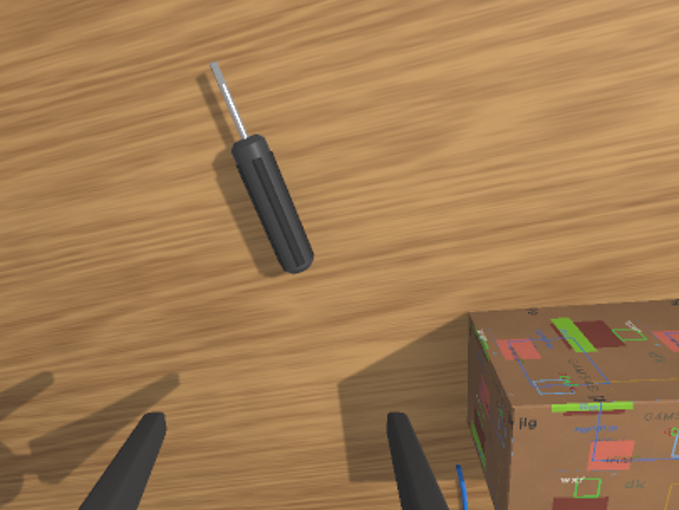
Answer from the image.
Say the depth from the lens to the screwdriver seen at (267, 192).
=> I'd say 8.4 inches.
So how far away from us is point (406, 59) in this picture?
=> Depth: 8.2 inches.
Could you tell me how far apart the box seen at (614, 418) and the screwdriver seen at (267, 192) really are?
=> I get 7.0 inches.
